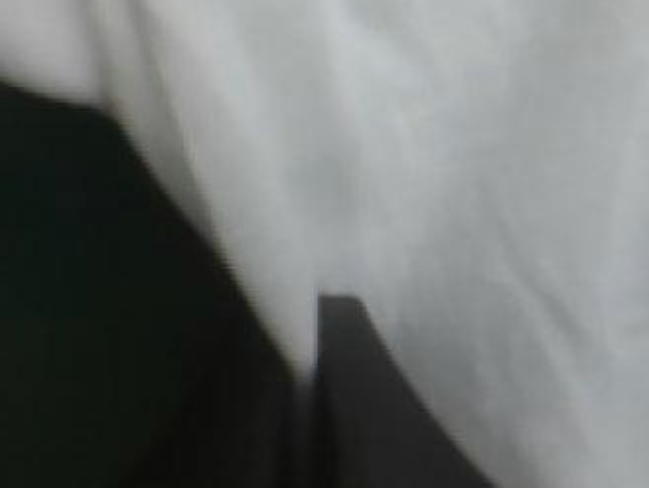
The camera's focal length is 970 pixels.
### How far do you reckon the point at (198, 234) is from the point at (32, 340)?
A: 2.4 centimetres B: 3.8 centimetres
A

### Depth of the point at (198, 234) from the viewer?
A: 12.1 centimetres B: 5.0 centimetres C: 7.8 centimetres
A

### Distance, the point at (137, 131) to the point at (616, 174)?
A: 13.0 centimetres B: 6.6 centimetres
B

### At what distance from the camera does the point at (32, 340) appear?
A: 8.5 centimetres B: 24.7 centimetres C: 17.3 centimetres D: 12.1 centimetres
D

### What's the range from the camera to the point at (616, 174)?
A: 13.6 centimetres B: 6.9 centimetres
A

